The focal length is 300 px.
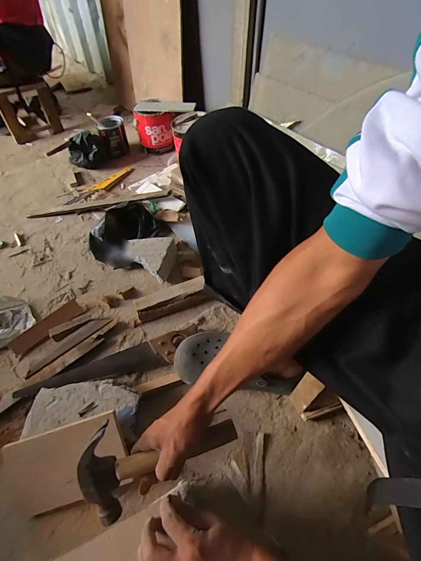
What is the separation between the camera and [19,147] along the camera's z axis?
1.347 meters

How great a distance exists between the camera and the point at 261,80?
3.070 feet

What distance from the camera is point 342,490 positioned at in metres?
0.533

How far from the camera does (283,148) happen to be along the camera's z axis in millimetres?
331

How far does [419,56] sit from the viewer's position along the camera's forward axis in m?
0.206

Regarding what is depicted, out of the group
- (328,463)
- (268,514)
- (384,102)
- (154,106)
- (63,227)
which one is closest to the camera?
(384,102)

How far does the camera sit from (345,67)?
74.2 cm

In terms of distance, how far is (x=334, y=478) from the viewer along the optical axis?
547 mm

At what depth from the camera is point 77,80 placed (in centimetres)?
162.8

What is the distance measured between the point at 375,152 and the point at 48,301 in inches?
32.01

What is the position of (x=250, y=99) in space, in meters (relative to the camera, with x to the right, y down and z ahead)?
(0.134, -0.608, 1.007)

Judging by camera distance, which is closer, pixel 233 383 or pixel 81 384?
pixel 233 383

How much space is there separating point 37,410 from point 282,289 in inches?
20.71

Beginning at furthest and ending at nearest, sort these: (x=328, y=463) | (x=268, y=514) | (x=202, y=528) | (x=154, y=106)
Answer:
(x=154, y=106)
(x=328, y=463)
(x=268, y=514)
(x=202, y=528)

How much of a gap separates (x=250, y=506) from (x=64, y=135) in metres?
1.571

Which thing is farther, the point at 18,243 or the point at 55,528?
the point at 18,243

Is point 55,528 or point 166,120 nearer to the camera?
point 55,528

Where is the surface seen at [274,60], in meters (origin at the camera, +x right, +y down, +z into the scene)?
(0.197, -0.672, 0.919)

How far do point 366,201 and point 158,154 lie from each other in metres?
1.120

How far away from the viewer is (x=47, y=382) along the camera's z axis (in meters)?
0.627

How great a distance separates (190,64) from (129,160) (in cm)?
45.7

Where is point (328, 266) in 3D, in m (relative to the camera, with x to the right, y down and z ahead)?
(0.117, -0.014, 0.296)

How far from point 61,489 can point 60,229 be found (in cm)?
72.6
